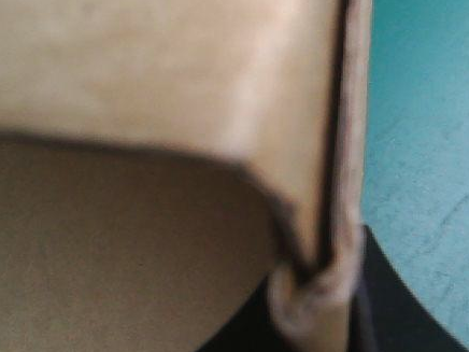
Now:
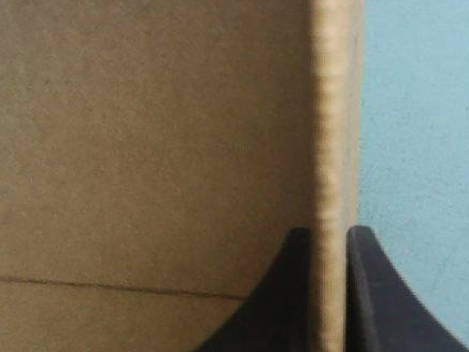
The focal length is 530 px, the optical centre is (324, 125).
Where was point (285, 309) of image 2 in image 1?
on the gripper
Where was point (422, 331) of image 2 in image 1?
on the gripper
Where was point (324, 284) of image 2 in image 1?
moved
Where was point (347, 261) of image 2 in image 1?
on the gripper
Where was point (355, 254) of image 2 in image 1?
on the gripper
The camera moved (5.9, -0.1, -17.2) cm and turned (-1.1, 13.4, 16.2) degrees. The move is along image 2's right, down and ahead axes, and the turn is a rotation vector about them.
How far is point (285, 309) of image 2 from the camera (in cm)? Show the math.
Same point in image 1: it moves with the camera, so can't triangulate
Estimated depth ≈ 8.3 cm
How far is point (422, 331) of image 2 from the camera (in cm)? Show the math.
Same point in image 1: it moves with the camera, so can't triangulate
Estimated depth ≈ 7.9 cm
